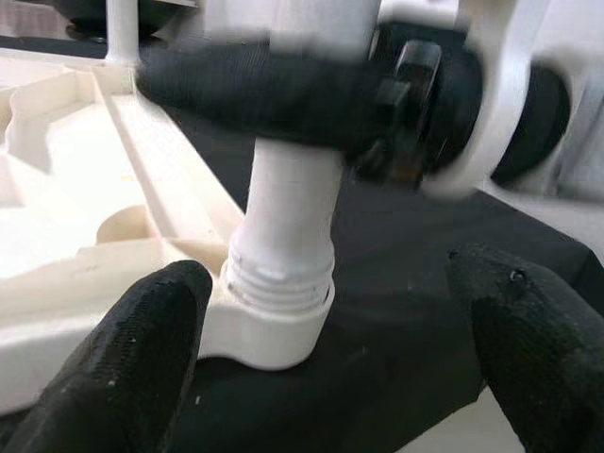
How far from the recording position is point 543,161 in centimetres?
13.2

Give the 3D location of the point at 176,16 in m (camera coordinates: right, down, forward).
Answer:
(-0.374, -0.601, 1.115)

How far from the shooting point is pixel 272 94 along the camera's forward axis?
0.342 feet

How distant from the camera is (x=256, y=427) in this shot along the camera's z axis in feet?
0.535

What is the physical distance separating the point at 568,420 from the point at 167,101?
0.373 feet

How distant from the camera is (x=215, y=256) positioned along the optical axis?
0.657 feet

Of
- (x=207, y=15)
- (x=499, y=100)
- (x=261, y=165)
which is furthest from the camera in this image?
(x=207, y=15)

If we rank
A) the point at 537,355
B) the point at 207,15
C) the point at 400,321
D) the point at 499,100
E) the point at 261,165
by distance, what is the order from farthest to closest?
the point at 207,15, the point at 400,321, the point at 261,165, the point at 499,100, the point at 537,355

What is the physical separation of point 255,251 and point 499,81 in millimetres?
110

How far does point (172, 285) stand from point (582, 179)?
13.4 centimetres

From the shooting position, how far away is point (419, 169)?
0.124 meters

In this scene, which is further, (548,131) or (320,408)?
(320,408)

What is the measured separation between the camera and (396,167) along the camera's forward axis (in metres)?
0.122

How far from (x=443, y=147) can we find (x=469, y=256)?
0.135 feet

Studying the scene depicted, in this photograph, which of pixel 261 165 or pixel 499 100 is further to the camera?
pixel 261 165

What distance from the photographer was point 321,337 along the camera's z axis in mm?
206

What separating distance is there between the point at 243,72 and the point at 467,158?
0.070 metres

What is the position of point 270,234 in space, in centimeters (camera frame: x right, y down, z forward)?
(-1.5, 0.4, 16.3)

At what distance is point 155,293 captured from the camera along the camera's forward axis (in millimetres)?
77

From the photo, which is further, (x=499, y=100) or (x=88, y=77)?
(x=88, y=77)

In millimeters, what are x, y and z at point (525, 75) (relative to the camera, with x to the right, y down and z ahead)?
(62, -42, 109)

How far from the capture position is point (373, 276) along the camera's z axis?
264 millimetres

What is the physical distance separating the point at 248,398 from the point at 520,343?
0.129 meters
